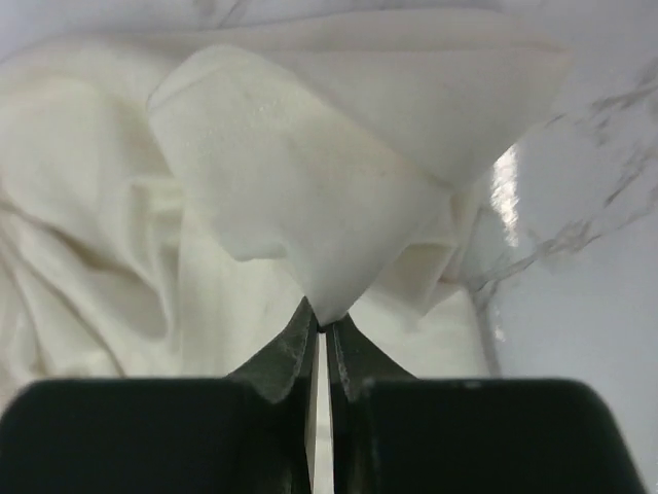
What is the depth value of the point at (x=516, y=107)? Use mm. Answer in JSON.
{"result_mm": 155}
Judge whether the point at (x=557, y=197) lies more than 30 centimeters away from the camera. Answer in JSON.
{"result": false}
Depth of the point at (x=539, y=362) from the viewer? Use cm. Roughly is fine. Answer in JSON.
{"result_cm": 19}
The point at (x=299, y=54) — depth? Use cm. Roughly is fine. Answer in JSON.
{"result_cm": 16}
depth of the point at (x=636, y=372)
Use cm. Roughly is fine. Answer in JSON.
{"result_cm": 18}
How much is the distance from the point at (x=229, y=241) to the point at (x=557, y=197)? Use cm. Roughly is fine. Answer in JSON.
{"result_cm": 14}
